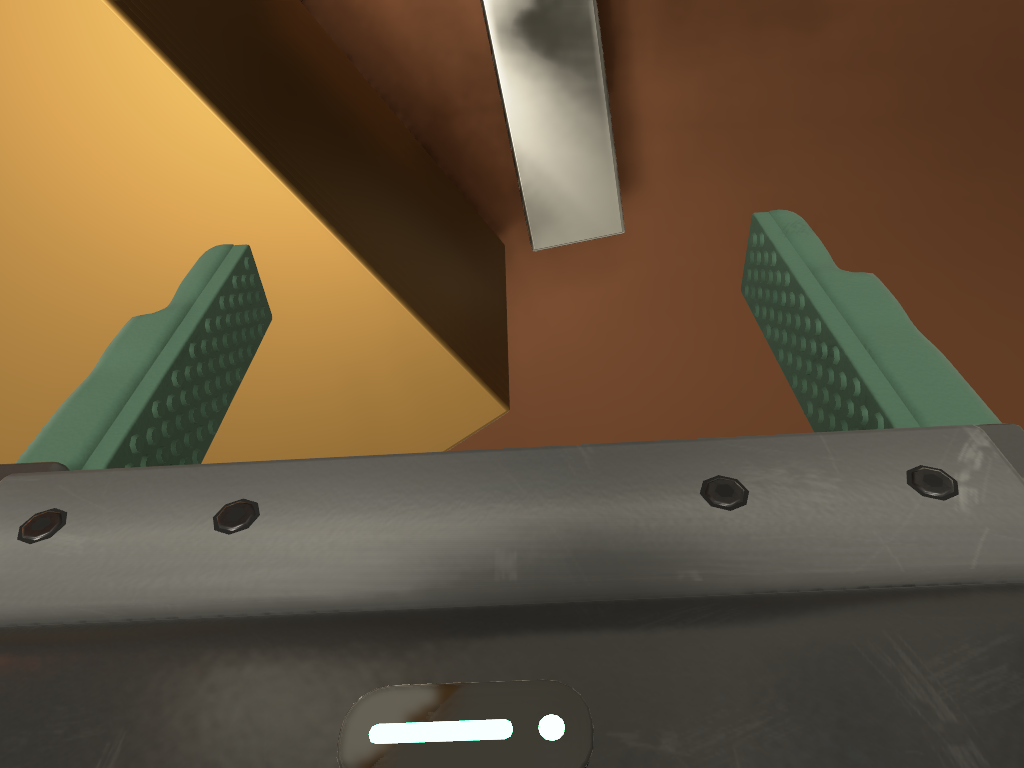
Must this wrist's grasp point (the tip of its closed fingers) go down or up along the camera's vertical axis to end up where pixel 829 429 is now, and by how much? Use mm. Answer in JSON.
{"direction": "down", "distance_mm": 34}

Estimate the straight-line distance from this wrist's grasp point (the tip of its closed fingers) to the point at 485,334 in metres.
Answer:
0.132

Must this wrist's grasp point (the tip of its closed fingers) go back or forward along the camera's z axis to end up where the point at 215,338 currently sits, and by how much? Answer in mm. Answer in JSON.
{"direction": "back", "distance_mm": 25}

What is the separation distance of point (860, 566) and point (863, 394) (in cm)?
4.9

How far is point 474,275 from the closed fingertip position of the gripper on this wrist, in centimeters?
16.4

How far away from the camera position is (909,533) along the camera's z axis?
0.217 ft

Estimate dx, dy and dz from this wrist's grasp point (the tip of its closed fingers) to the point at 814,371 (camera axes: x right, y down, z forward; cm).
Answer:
(5.5, 2.5, -4.0)

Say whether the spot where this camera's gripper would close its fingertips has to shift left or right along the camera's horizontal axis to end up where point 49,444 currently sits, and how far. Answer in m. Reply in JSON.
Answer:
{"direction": "left", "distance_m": 0.066}

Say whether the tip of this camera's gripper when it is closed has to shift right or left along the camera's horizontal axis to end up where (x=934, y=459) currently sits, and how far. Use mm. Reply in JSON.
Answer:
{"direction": "right", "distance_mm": 47}

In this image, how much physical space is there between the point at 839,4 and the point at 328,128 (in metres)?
0.266

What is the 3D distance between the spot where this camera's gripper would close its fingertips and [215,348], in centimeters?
6.4

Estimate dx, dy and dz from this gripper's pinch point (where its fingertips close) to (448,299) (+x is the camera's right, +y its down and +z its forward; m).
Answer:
(-0.023, -0.007, 0.118)

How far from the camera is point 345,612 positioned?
0.065m

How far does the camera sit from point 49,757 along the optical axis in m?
0.054

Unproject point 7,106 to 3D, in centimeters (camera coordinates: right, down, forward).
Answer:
(-14.7, -8.1, 20.5)

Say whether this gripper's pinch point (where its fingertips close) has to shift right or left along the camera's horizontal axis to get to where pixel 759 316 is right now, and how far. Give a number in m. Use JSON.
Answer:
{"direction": "right", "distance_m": 0.056}

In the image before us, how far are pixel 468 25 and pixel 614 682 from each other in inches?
14.40

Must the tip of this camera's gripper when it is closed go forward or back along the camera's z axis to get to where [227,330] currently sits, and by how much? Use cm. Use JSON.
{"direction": "back", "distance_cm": 1.8}

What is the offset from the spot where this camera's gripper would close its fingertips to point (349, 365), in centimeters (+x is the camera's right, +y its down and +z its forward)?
(-5.7, 2.0, 9.6)

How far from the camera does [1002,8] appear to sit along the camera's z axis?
358 mm
